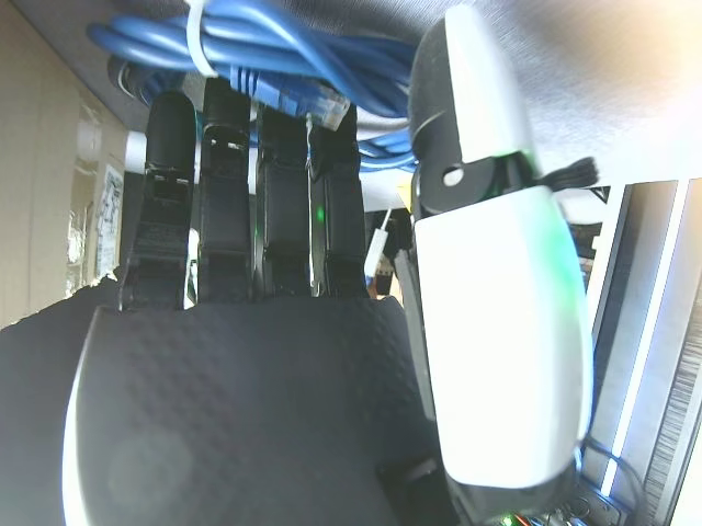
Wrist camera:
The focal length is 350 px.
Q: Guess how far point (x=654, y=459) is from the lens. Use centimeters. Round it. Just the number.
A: 42
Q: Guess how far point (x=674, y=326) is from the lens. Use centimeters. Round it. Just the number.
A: 44
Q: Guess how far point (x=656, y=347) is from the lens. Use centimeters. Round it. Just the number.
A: 45
